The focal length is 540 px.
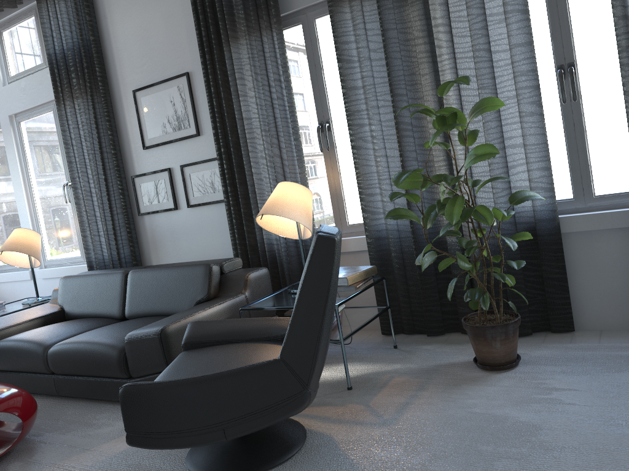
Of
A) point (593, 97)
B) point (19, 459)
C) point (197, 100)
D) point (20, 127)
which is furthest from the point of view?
point (20, 127)

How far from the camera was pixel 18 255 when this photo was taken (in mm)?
4412

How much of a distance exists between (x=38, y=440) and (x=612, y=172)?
307 cm

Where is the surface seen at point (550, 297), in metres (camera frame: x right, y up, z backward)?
(1.23, -0.43, -2.83)

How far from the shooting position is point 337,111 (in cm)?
345

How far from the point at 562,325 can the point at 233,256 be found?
7.26 feet

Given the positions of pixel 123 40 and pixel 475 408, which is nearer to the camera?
pixel 475 408

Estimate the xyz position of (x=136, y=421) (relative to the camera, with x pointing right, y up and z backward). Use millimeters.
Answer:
(-566, -663, -1734)

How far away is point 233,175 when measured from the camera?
3.73m

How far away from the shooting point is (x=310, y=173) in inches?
142

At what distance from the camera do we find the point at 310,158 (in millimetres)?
3598

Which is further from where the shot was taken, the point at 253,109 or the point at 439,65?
the point at 253,109

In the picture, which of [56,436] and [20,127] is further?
[20,127]

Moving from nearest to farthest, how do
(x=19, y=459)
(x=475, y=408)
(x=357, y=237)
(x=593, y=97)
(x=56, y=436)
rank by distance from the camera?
1. (x=475, y=408)
2. (x=19, y=459)
3. (x=56, y=436)
4. (x=593, y=97)
5. (x=357, y=237)

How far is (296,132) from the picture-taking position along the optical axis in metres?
3.43

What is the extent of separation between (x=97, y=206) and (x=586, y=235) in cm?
365

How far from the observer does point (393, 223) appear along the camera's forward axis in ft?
10.4

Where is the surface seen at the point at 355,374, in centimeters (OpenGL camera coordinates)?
(21, -81, -274)

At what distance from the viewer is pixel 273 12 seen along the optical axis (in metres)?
3.39

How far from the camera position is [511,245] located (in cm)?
240

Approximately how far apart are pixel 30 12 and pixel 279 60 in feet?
9.05

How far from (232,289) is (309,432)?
1.16 metres

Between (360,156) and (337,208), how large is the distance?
445mm
